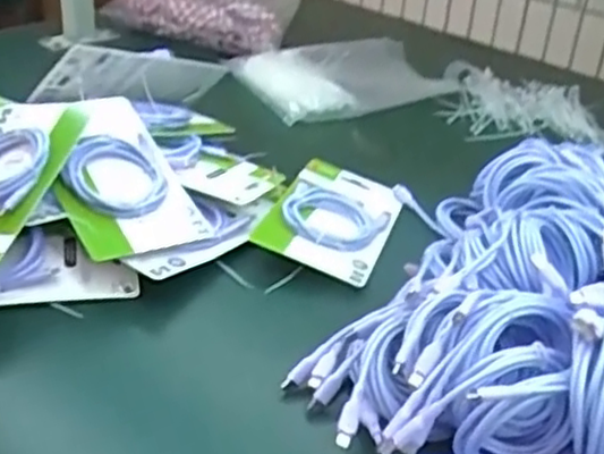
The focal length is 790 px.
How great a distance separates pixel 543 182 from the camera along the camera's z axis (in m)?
0.619

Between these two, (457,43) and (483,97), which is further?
(457,43)

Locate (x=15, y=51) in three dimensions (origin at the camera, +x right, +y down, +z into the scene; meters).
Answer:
(-0.361, -0.220, 1.002)

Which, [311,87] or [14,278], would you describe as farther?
[311,87]

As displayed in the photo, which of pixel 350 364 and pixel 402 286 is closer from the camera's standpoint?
pixel 350 364

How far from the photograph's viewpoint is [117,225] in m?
0.606

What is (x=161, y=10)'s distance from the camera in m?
1.053

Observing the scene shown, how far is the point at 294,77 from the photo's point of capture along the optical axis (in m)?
0.921

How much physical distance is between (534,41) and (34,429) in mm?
1342

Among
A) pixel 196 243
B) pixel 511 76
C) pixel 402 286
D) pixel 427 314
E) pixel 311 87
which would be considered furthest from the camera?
pixel 511 76

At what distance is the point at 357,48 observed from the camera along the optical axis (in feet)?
3.423

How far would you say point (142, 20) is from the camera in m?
1.068

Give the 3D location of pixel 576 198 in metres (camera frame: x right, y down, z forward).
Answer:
(0.214, -0.023, 0.607)

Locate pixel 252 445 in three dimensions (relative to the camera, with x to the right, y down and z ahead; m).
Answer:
(-0.041, 0.182, 0.657)

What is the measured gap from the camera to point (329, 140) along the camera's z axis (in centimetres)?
88.6

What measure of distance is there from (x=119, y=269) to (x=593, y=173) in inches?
15.08

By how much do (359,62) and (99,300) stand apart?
1.848 feet

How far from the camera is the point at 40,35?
1058 mm

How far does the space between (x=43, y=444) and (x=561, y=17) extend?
134.2cm

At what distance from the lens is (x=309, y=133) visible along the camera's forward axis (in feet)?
2.890

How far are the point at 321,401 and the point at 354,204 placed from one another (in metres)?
0.252

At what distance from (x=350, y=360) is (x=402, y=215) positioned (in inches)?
9.62

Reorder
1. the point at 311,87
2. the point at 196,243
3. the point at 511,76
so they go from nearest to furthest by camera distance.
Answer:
the point at 196,243 < the point at 311,87 < the point at 511,76
